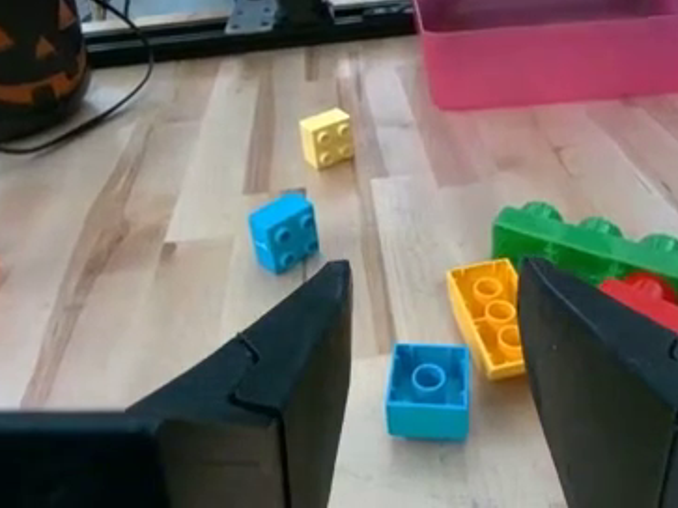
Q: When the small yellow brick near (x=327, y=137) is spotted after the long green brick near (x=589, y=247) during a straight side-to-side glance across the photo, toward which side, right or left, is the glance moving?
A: left
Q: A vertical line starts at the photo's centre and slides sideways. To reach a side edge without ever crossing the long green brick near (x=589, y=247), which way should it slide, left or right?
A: left
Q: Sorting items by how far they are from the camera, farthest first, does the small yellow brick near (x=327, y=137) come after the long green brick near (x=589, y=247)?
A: no
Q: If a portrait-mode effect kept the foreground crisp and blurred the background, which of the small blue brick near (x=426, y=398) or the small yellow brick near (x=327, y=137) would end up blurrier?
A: the small yellow brick
